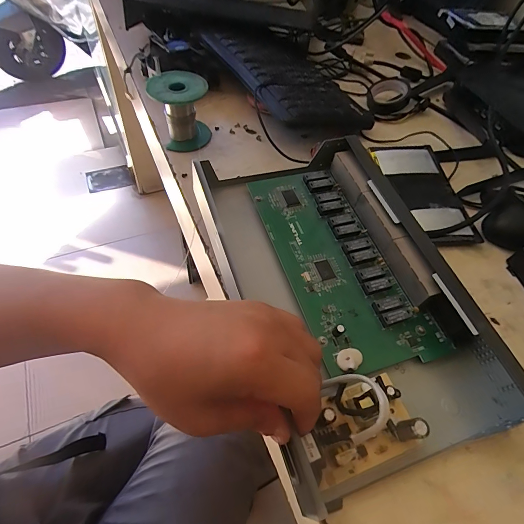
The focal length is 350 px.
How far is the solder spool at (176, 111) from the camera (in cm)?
42.6
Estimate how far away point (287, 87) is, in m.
0.482
